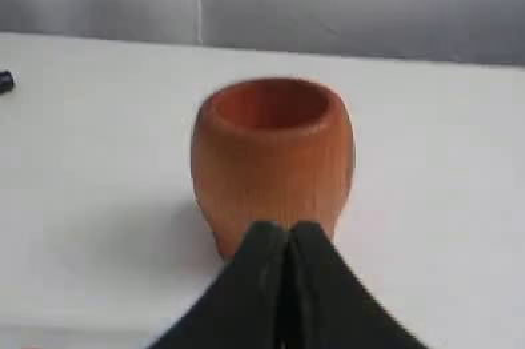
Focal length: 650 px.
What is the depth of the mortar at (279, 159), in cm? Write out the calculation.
True size ≈ 10.0 cm
Edge pixels: (192, 176), (353, 145)
Size in the image = √((353 − 192)² + (176 − 145)²) = 164 px
Depth = focal length × true size ÷ size in the image = 650 × 10.0 ÷ 164 = 39.6 cm
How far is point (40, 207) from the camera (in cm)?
49.3
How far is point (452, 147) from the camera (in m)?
0.557
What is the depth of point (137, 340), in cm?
37.7
